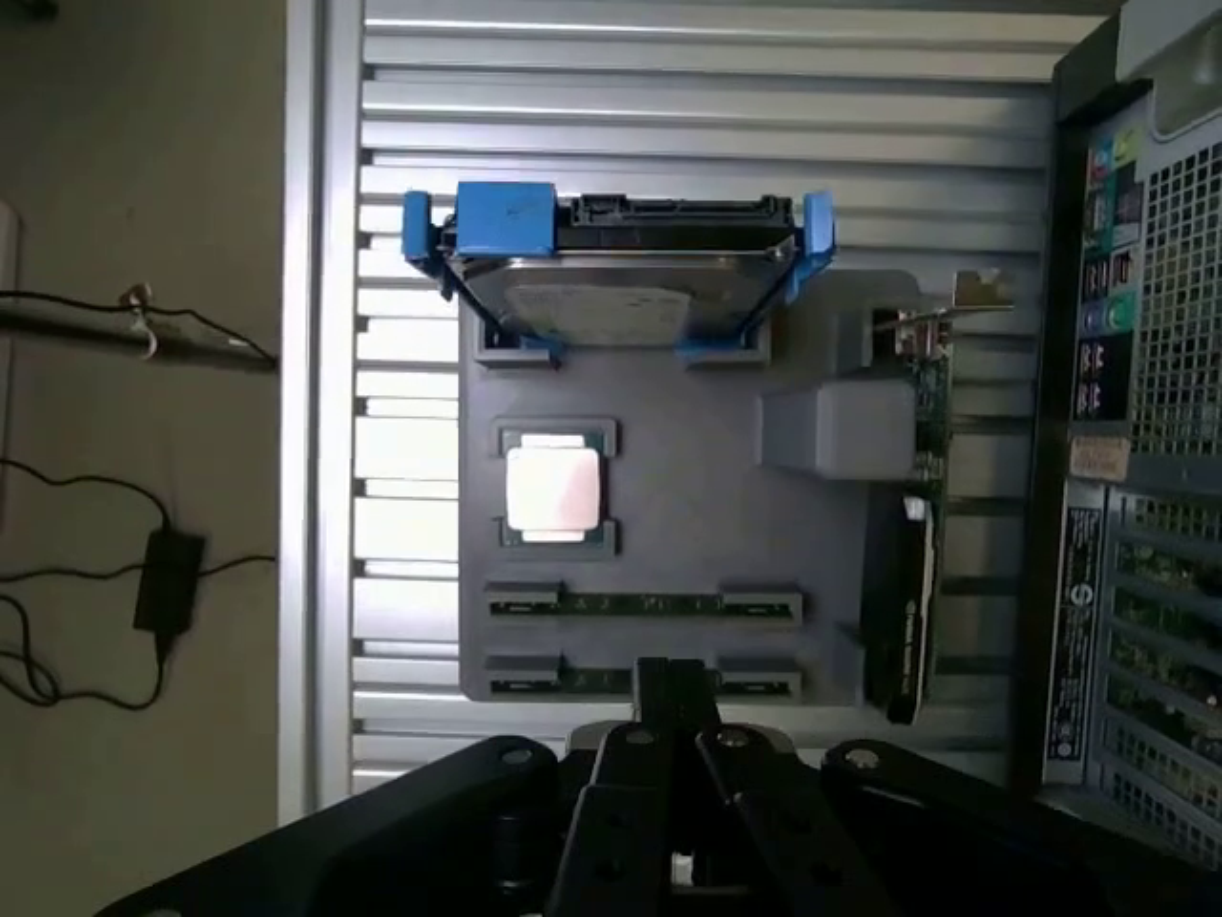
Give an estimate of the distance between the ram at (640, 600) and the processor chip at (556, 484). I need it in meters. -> 0.069 m
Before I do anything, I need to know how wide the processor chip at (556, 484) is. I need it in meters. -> 0.043 m
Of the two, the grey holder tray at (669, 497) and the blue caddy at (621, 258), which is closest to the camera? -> the blue caddy
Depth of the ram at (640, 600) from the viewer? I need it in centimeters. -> 35.6 cm
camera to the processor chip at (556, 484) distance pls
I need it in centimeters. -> 34.4 cm
